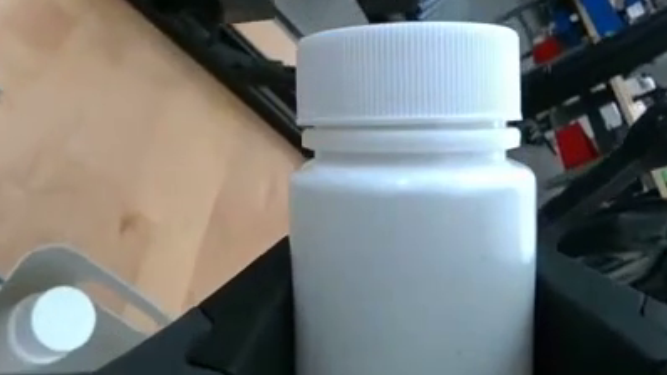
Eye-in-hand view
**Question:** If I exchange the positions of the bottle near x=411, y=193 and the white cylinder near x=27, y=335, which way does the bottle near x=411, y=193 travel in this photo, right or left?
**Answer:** left

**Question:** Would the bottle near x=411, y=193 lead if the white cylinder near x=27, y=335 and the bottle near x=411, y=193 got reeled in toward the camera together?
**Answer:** yes

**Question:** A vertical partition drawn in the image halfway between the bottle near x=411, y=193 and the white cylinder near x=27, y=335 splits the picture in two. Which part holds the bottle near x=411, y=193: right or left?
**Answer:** right

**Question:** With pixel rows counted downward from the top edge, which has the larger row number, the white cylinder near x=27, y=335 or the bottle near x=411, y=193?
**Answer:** the white cylinder

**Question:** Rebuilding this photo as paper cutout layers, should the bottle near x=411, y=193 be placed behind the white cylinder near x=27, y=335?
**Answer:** no

